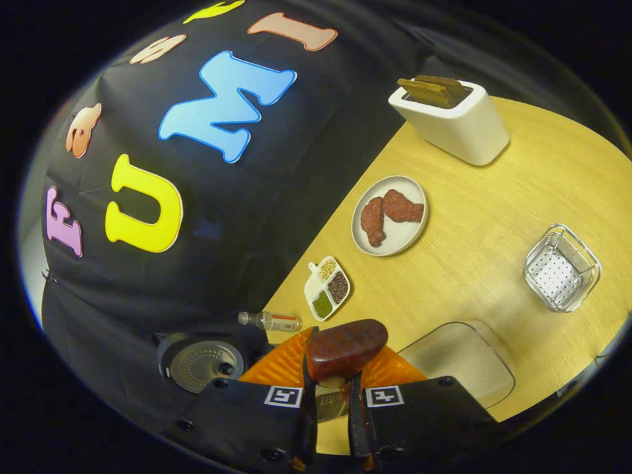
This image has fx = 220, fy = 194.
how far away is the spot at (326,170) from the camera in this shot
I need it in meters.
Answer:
0.630 meters.
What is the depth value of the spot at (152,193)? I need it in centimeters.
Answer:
50.4 centimeters.
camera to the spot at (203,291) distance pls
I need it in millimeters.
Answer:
772 millimeters.
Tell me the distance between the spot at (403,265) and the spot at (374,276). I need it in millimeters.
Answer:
80 millimeters.
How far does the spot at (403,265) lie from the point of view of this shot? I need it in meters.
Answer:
0.396 meters.
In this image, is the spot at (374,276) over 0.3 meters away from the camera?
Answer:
Yes.
